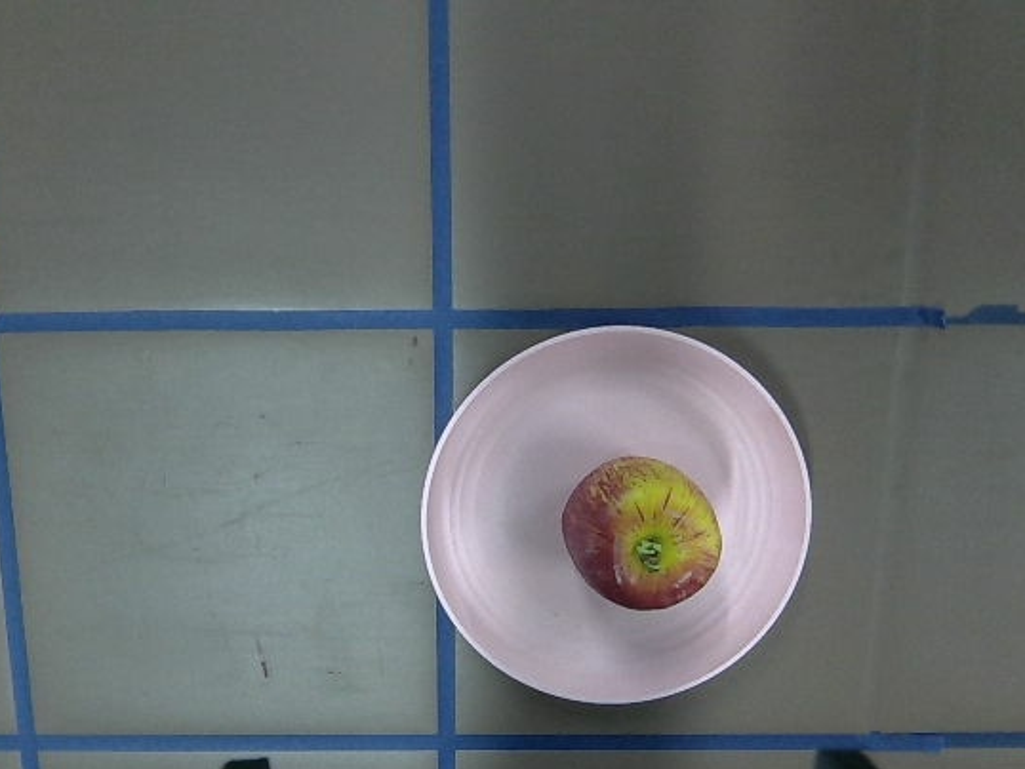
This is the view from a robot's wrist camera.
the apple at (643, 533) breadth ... 6.8cm
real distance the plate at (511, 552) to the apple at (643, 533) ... 9.5cm
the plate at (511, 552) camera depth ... 47.8cm
